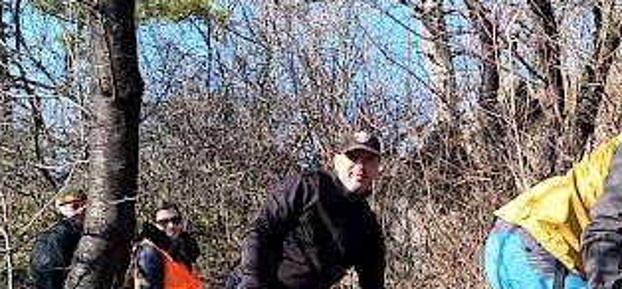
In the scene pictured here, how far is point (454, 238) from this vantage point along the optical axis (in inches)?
218

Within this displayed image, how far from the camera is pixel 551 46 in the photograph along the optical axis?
4.75 metres

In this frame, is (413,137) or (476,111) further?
(413,137)

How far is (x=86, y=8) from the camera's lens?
392 cm

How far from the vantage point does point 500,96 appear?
4791mm

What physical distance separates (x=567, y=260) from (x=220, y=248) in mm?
5630

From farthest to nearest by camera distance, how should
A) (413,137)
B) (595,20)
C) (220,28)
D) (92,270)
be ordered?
(220,28), (413,137), (595,20), (92,270)

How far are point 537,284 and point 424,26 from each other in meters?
2.52

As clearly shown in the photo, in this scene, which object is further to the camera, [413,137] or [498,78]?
[413,137]

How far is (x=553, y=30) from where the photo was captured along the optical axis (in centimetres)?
483

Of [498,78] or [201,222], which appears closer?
[498,78]

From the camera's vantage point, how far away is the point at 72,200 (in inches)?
231

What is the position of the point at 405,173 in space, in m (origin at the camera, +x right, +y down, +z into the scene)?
(0.61, 0.18, 6.34)

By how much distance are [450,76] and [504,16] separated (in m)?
0.83

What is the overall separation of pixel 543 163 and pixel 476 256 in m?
0.78

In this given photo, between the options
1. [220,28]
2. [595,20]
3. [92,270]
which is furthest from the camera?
[220,28]

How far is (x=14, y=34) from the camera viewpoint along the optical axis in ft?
17.3

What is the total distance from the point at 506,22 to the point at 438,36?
808 mm

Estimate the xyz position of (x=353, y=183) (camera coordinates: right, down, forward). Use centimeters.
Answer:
(20, 17, 448)

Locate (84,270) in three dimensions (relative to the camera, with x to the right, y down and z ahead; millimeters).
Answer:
(-875, 489, 3993)

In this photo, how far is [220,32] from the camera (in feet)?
28.5

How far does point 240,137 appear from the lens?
27.2ft

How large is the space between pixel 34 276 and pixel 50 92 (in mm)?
2222
